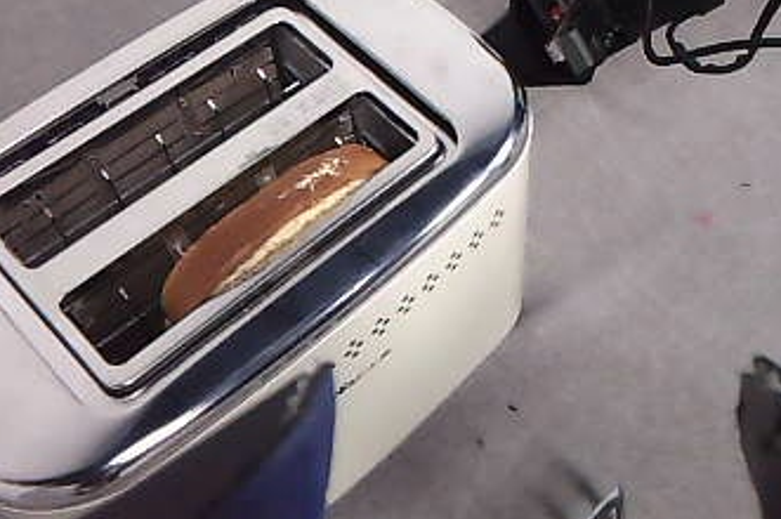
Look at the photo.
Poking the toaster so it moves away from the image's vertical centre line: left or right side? right
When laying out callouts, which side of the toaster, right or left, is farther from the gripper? left
